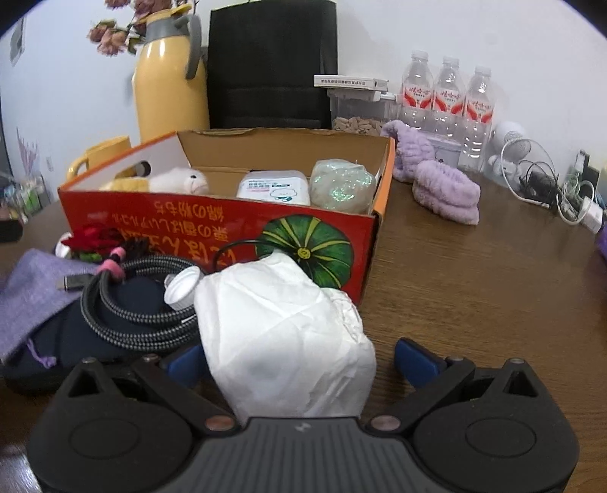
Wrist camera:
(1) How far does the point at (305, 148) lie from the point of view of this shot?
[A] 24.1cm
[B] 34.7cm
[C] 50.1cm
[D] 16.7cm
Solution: [B]
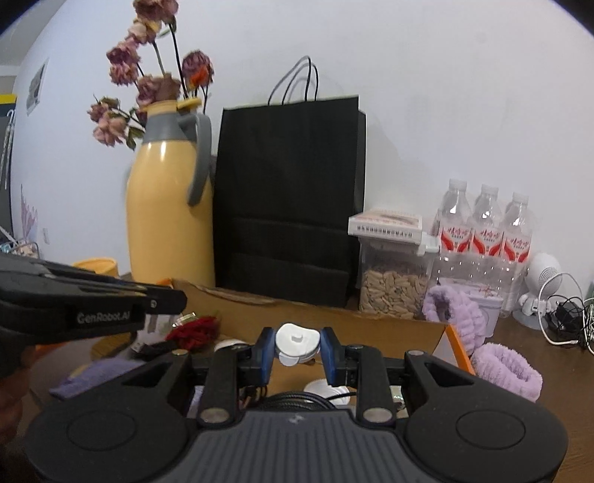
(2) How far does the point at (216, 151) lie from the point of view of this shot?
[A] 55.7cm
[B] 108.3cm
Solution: [A]
